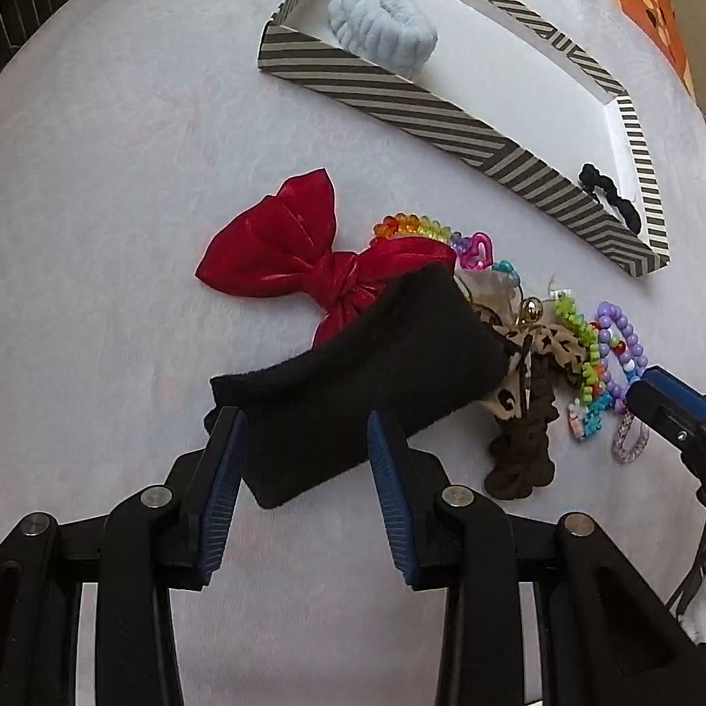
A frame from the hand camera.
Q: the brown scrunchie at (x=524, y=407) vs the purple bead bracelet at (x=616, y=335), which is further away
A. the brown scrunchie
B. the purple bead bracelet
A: B
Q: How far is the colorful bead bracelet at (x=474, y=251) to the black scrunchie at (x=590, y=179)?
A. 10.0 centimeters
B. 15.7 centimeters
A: B
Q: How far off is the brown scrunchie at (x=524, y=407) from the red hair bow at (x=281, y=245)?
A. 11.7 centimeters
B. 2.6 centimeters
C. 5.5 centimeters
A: A
